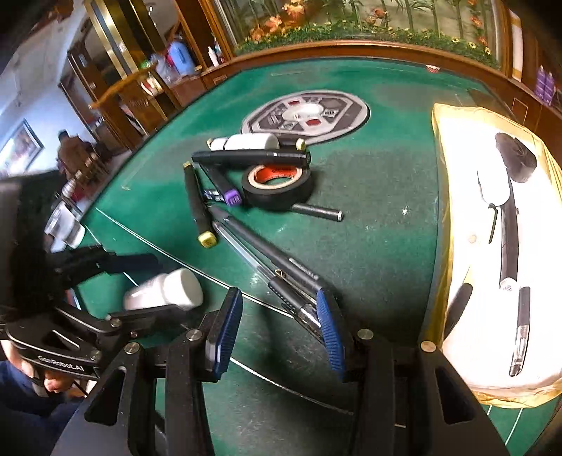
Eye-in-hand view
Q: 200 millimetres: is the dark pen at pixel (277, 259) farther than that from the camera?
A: no
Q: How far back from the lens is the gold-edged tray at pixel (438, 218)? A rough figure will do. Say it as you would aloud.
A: one hundred thirty-nine millimetres
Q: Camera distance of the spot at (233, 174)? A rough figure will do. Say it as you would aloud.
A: two hundred thirty-one millimetres
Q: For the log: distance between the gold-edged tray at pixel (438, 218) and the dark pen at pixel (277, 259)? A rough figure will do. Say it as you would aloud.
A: one hundred thirty-four millimetres
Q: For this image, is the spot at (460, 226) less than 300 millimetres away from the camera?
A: yes
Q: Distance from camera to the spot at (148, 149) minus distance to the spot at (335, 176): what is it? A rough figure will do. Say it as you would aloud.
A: two hundred ten millimetres
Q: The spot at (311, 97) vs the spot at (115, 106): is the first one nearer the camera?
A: yes
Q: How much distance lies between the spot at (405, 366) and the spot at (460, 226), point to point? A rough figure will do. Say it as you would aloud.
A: one hundred twenty-six millimetres
